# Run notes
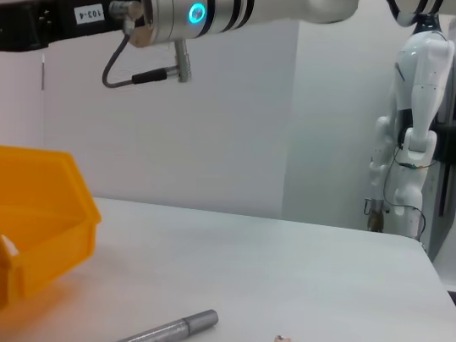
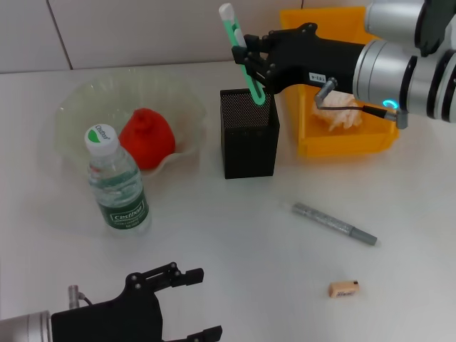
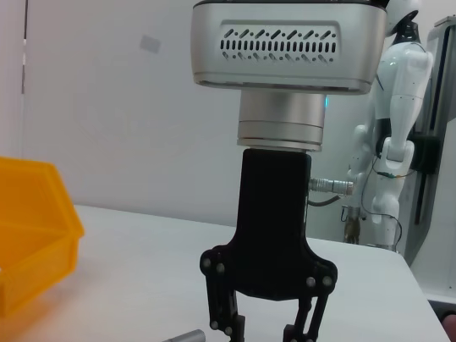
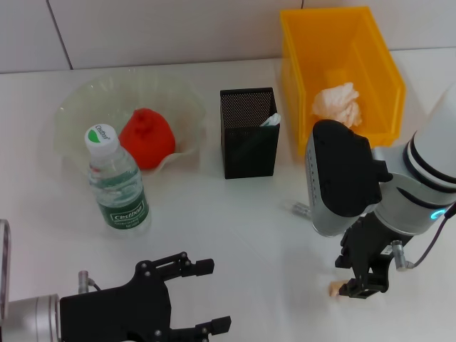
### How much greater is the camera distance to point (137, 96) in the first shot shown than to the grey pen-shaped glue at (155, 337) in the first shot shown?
Roughly 44.5 centimetres

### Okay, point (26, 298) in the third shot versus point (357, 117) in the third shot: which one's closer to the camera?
Point (26, 298) in the third shot

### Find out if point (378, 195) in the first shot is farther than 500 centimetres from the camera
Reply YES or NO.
NO

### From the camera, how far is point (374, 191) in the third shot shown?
Roughly 189.6 centimetres

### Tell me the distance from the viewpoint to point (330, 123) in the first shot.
Roughly 251.5 centimetres

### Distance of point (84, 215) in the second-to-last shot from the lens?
Roughly 76.4 centimetres

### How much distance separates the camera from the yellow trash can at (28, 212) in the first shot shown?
Roughly 49.9 centimetres

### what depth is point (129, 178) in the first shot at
Roughly 83.8 centimetres

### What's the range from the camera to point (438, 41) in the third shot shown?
Roughly 192.8 centimetres

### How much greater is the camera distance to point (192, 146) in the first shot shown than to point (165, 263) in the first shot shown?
Roughly 25.5 centimetres

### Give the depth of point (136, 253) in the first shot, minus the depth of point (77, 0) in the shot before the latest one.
-21.2 centimetres

